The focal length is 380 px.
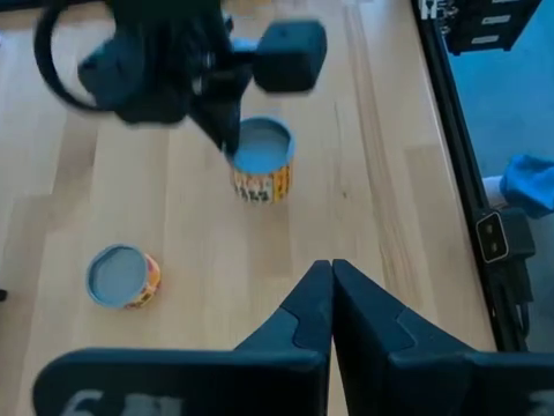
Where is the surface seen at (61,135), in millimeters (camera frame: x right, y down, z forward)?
(-275, -92, 488)

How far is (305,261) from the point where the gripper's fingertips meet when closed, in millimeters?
290

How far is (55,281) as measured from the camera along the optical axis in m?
0.419

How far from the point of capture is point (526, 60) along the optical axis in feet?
4.571

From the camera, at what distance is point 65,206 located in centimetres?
45.1

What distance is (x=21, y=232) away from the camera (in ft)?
1.459

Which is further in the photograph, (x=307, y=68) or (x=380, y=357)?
(x=307, y=68)

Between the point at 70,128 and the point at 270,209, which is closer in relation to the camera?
the point at 270,209

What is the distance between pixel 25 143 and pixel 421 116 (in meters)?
0.500

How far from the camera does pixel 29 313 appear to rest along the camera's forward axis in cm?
40.9

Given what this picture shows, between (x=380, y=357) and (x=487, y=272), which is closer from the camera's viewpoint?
(x=380, y=357)

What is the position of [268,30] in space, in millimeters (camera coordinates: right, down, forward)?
(-6, -121, 256)

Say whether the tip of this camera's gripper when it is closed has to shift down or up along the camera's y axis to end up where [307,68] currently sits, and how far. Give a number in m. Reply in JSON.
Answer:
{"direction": "up", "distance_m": 0.108}

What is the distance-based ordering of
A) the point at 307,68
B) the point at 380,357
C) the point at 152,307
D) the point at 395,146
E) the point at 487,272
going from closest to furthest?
the point at 380,357 → the point at 307,68 → the point at 487,272 → the point at 152,307 → the point at 395,146

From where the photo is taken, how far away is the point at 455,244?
0.386 meters

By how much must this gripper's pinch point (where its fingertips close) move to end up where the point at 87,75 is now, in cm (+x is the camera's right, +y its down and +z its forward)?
(-14.6, -11.1, 15.4)

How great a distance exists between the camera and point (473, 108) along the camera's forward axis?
133.4 cm

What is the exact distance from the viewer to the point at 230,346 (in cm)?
37.4

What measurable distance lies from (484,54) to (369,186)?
134.9 centimetres

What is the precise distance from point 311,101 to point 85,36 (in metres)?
0.345

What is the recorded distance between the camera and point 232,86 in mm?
273

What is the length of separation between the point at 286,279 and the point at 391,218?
131 millimetres

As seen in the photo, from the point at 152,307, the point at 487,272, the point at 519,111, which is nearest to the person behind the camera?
the point at 487,272

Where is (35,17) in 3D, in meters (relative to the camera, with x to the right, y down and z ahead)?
(-0.360, -0.283, 0.570)

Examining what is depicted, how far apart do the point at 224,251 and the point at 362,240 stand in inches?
5.91

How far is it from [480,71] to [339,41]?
46.08 inches

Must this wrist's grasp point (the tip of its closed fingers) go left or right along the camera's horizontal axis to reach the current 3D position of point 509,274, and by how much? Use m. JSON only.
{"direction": "right", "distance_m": 0.201}
